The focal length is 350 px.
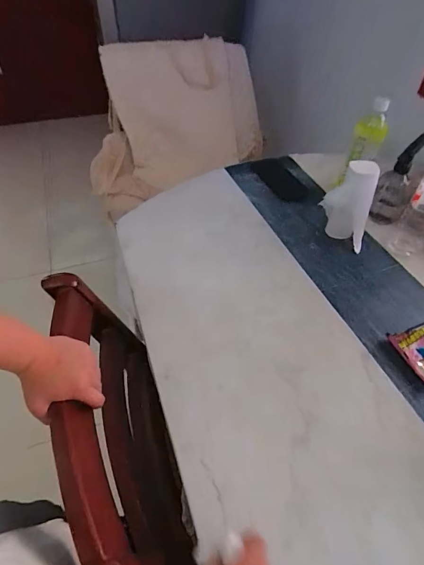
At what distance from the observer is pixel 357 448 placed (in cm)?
48.8

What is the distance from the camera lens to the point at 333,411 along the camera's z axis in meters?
0.519

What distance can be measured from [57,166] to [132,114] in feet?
1.899

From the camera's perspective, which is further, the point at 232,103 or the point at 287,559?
the point at 232,103

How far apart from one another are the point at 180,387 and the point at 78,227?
1434 millimetres

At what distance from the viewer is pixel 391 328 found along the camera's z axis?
607 mm

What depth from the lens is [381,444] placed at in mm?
489

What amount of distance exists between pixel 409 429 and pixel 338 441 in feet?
0.332

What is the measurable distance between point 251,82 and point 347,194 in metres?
0.825

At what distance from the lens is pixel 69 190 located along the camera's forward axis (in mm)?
1748

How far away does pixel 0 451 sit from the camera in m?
0.588

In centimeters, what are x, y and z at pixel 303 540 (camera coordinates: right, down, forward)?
(11.2, 31.6, 43.1)

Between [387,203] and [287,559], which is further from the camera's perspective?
[387,203]

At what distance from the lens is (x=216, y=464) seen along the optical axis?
475 mm

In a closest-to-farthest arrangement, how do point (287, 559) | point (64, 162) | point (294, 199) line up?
point (287, 559) → point (294, 199) → point (64, 162)

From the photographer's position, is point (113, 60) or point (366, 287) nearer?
point (366, 287)

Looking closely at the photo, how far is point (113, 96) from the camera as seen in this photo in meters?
1.404

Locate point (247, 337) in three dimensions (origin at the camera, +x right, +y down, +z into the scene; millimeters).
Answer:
(60, 93, 601)

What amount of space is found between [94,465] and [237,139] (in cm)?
129.0

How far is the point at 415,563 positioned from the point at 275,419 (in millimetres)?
221

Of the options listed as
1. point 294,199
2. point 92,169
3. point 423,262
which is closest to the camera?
point 423,262

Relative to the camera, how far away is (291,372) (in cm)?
56.2

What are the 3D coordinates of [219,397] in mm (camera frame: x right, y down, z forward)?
(12, 175, 537)
